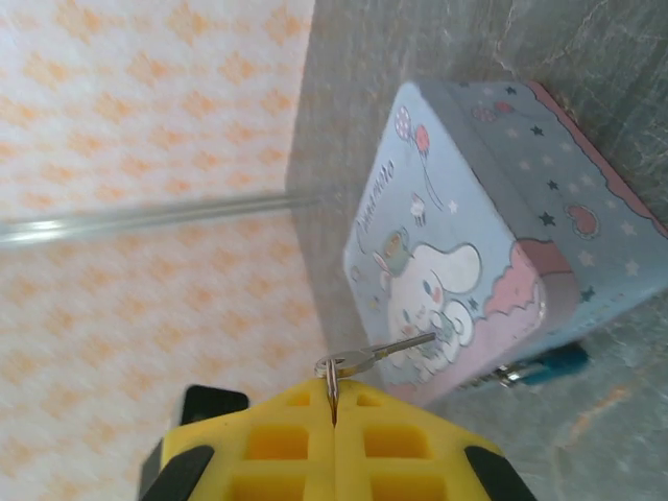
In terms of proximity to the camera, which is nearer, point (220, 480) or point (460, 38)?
point (220, 480)

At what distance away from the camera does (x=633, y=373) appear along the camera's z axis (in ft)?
0.613

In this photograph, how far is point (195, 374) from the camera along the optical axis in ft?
2.465

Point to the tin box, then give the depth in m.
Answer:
(460, 209), 0.168 m

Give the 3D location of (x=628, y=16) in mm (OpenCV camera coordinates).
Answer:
(118, -94, 165)

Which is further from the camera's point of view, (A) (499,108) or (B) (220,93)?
(B) (220,93)

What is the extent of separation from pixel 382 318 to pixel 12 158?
0.691 metres

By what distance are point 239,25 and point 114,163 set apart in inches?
13.64

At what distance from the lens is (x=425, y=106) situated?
18.1 cm

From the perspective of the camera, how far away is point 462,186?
0.164 meters

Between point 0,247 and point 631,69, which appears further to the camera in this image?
point 0,247

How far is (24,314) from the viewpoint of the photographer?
0.737m

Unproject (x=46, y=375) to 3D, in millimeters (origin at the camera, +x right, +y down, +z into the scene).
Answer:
(-507, 223, 702)

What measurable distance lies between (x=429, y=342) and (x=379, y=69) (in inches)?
10.80

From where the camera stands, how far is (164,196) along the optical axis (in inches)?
32.89

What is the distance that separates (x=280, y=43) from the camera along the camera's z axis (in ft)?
1.909

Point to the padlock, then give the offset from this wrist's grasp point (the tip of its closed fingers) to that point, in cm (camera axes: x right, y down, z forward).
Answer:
[553, 361], offset (10.9, 2.3, 11.2)

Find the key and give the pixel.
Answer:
(382, 349)

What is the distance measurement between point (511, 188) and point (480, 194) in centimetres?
1.4

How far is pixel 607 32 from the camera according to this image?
0.174 metres
